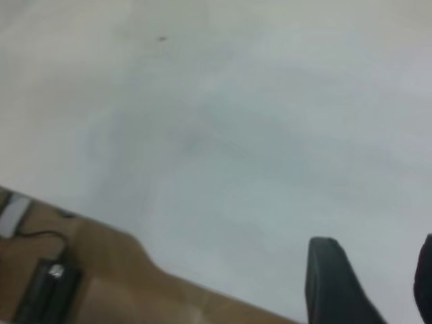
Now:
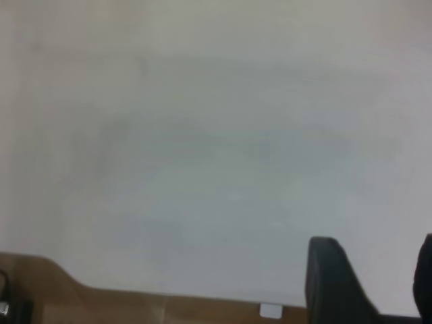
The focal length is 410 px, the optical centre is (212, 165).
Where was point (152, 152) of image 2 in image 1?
[245, 162]
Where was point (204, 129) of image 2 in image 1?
[301, 151]
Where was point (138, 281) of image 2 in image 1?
[210, 283]
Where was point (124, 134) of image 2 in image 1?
[222, 140]
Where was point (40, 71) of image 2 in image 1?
[157, 67]
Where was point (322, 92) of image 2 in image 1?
[430, 138]
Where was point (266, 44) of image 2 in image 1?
[379, 79]
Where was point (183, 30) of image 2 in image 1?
[297, 50]
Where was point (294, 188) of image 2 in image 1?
[383, 229]
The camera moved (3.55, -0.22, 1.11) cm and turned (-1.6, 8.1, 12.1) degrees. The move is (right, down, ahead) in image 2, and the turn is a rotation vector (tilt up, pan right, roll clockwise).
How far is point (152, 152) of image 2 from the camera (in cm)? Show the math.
In image 1: (245, 162)
Lens distortion: small
With the camera's turn undone = (245, 162) rotated by (1.6, -8.1, -12.1) degrees = (185, 150)
Disparity in x = 185 - 152 = 33 px
Pixels from centre = 185 - 212 = -27 px
Depth = (focal length · move right - pixels from centre · move ahead) / disparity = (410 · 3.55 - (-27) · 1.11) / 33 = (1455.5 - (-29.97)) / 33 = 1485.47 / 33 = 45.0 cm
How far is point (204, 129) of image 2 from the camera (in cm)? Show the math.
In image 1: (301, 151)
Lens distortion: small
With the camera's turn undone = (301, 151) rotated by (1.6, -8.1, -12.1) degrees = (236, 128)
Disparity in x = 236 - 204 = 32 px
Pixels from centre = 236 - 212 = 24 px
Depth = (focal length · move right - pixels from centre · move ahead) / disparity = (410 · 3.55 - 24 · 1.11) / 32 = (1455.5 - 26.64) / 32 = 1428.86 / 32 = 44.7 cm
